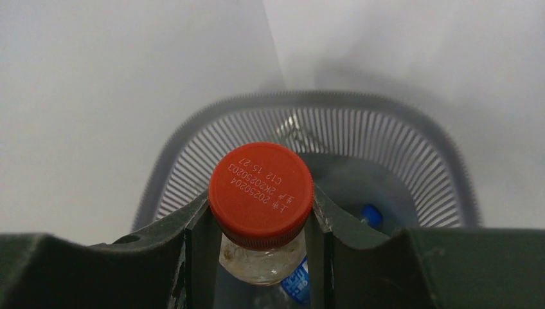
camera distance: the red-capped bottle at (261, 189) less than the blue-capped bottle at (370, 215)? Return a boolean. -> true
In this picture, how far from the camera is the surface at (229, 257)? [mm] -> roughly 127 millimeters
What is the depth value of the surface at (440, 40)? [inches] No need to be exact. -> roughly 8 inches
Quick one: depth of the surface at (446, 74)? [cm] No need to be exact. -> roughly 21 centimeters
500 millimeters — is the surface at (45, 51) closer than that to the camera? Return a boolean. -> true
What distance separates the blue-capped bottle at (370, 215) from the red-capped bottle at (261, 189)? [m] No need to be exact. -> roughly 0.34 meters
